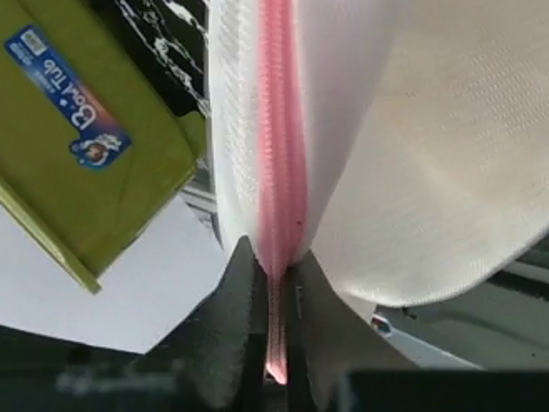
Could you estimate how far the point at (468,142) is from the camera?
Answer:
19.2 cm
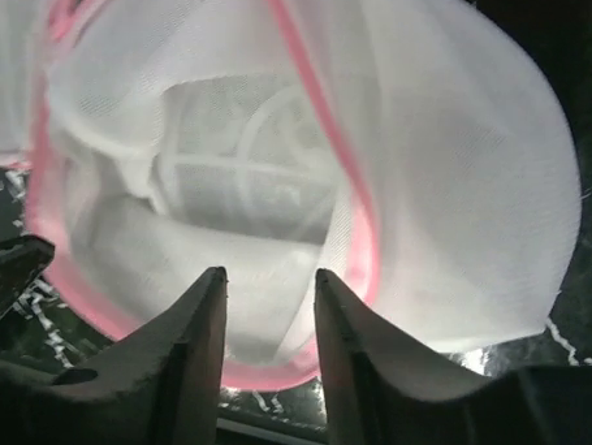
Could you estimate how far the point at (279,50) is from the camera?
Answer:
14.0 cm
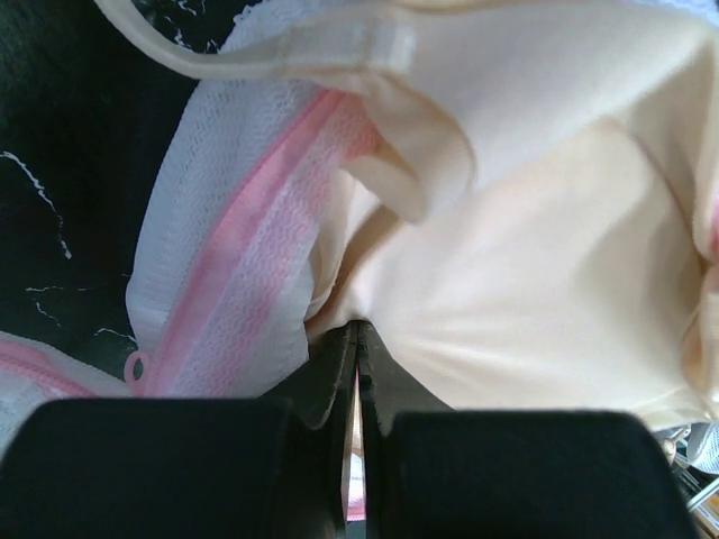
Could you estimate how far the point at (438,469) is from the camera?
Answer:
3.1 cm
